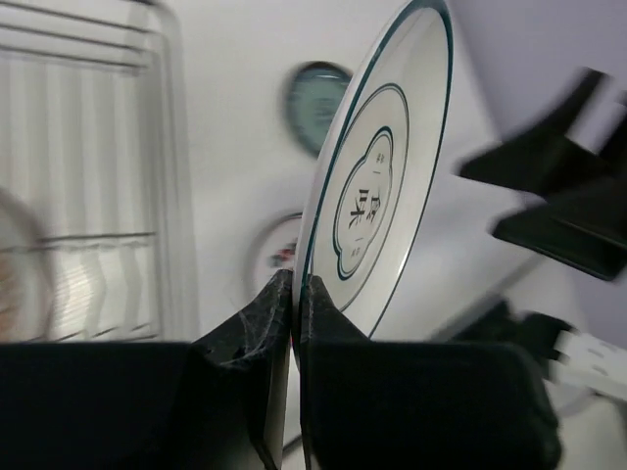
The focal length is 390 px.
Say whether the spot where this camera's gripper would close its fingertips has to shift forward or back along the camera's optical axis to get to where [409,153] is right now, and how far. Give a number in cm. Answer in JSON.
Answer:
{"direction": "forward", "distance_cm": 8.3}

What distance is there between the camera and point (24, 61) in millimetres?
396

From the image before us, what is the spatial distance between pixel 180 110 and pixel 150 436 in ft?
1.63

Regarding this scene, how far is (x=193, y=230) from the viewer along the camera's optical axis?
0.46 metres

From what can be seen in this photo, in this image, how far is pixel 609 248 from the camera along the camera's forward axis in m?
0.23

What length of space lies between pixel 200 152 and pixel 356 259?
0.34 metres

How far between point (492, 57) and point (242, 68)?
1.585 ft

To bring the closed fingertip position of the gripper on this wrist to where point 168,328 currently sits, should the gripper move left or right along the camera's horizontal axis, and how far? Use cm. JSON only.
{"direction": "left", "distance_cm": 15.7}

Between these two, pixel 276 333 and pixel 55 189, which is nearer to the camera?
pixel 276 333

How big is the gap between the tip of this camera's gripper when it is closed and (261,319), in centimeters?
5.5

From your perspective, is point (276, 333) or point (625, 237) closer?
point (276, 333)

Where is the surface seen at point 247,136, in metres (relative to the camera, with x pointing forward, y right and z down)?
(0.511, -0.088, -0.136)

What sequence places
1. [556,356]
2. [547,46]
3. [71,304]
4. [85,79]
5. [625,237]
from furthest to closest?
[547,46]
[556,356]
[85,79]
[71,304]
[625,237]

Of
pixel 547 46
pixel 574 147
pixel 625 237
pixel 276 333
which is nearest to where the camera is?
pixel 276 333

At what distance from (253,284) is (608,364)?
44.6 centimetres

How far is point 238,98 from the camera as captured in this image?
511mm

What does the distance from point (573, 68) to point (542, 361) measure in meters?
0.47

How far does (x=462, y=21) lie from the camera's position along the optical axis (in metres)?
0.73

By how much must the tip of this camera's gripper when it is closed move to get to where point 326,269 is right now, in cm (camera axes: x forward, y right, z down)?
(2.5, 1.2, -0.3)

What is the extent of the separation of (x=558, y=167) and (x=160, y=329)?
0.42 m

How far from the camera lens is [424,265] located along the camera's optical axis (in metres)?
0.63

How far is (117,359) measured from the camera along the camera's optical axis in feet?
0.11

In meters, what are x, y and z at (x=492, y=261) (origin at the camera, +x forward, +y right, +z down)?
(0.716, 0.334, 0.044)

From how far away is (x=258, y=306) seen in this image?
0.10 m

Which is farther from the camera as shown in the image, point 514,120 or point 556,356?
point 514,120

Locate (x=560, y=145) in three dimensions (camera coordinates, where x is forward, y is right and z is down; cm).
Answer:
(30.0, 19.5, -7.3)

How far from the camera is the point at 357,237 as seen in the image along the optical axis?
20.2 cm
